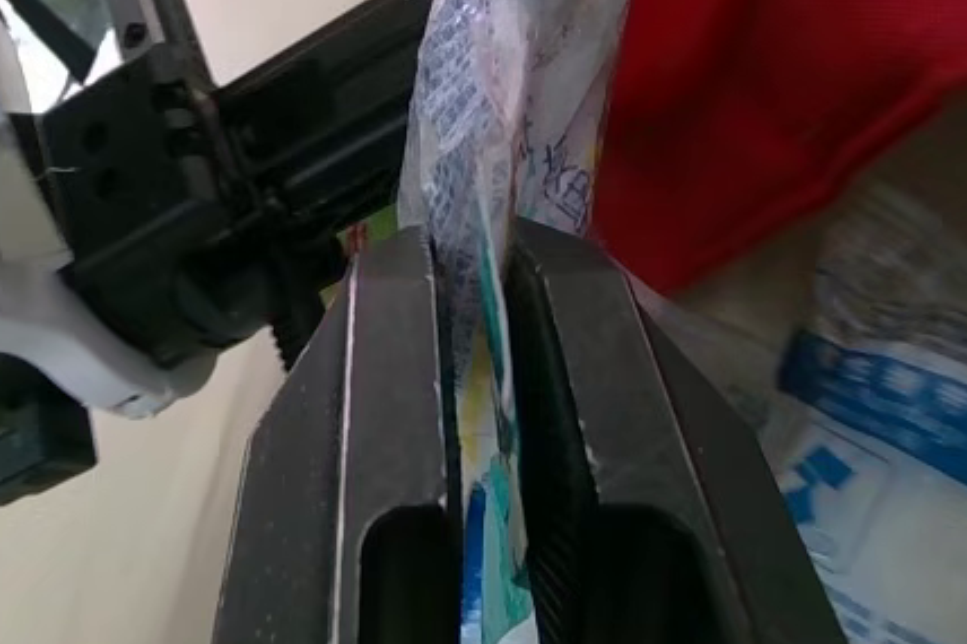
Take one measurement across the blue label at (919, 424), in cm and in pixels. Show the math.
True span ≈ 1.1 cm
Edge pixels: (904, 453), (945, 375)
Span in pixels = sqrt((945 - 904)^2 + (453 - 375)^2) = 88 px
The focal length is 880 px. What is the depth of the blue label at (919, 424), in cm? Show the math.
Depth = focal length * true span / span in pixels = 880 * 1.1 / 88 = 11.0 cm
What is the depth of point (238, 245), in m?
0.166
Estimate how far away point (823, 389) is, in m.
0.115
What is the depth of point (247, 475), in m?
0.064
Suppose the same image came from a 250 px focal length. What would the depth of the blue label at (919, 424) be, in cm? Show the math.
Depth = focal length * true span / span in pixels = 250 * 1.1 / 88 = 3.1 cm
